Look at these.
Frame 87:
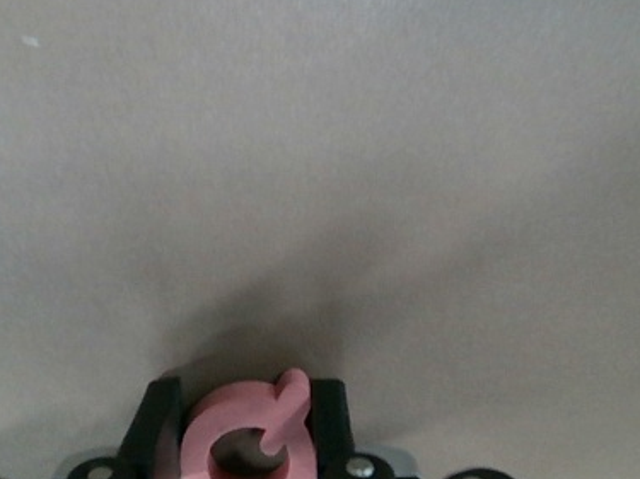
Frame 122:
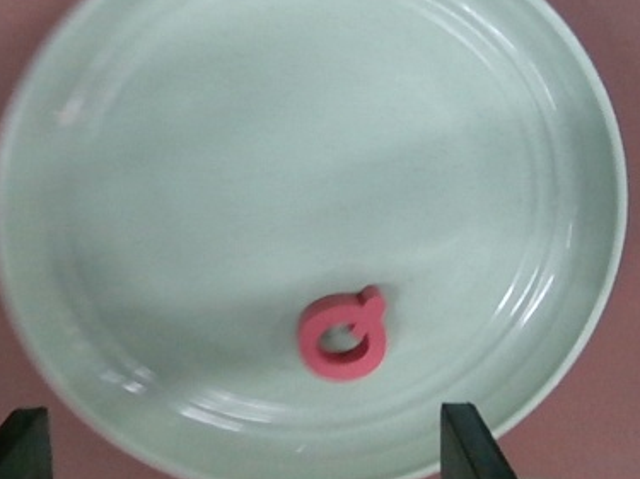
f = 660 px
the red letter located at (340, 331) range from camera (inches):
9.6
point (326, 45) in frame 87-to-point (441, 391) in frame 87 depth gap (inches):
0.8
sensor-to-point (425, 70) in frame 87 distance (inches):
5.7
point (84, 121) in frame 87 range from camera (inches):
5.7
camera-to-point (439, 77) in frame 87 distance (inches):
5.7
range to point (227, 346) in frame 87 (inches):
6.2
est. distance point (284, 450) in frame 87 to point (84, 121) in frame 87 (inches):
3.5
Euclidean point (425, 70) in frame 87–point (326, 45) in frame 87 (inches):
0.9
